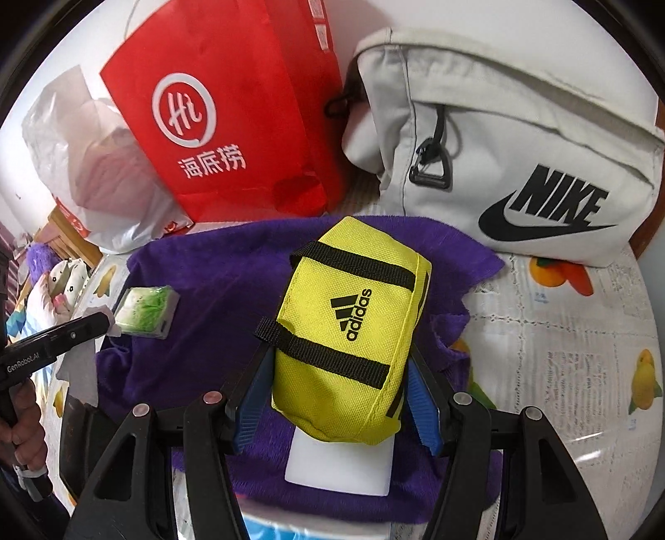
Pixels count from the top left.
which way does the grey Nike bag at <472, 139> need to move to get to the purple terry towel at <229, 276>? left or right? -> left
Answer down or up: on screen, which way is the yellow pouch from the grey Nike bag at <472, 139>? -> down
Horizontally in the photo, is the path from the yellow pouch to the grey Nike bag at <472, 139> to the right or to the left? -> right
The purple terry towel at <229, 276> doesn't move, so does the grey Nike bag at <472, 139> have to travel farther from the camera or closer to the camera to get to it? -> farther
At a 10cm opening, is the yellow pouch too wide for the gripper fingers? Reply YES or NO. -> NO
in the picture, is the purple terry towel at <229, 276> down or up relative to the grey Nike bag at <472, 139>? -> down
Against the purple terry towel at <229, 276>, is the yellow pouch nearer to or farther from the camera? Reply closer or farther. -> closer
